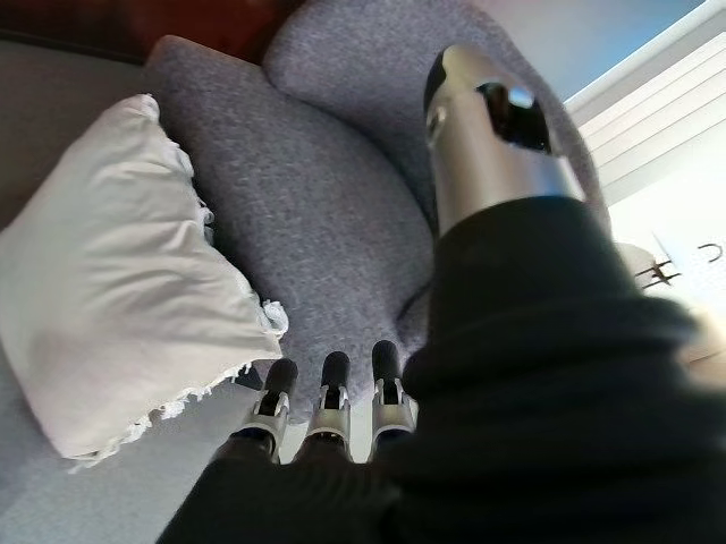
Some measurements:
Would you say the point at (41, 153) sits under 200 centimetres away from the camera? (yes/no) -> Yes.
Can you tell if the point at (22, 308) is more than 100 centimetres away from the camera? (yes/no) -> No.
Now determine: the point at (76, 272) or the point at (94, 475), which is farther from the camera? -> The point at (94, 475).
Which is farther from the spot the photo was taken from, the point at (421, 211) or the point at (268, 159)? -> The point at (421, 211).
